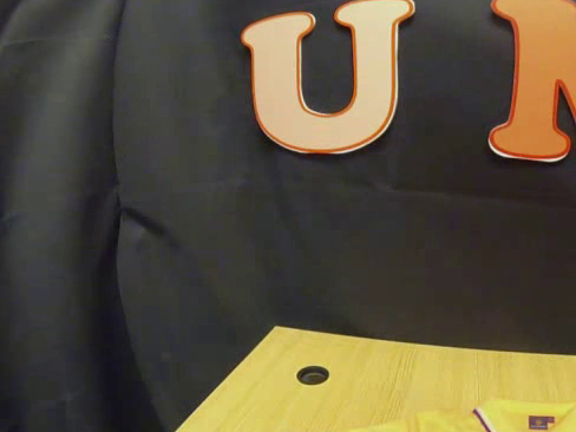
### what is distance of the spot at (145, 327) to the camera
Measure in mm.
approx. 837 millimetres

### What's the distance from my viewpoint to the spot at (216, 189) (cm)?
approx. 76.9 centimetres

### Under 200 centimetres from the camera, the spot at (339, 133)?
yes

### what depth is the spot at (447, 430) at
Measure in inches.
approx. 16.3 inches

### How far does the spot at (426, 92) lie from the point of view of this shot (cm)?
approx. 55.4 centimetres

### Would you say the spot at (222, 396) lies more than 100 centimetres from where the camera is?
no

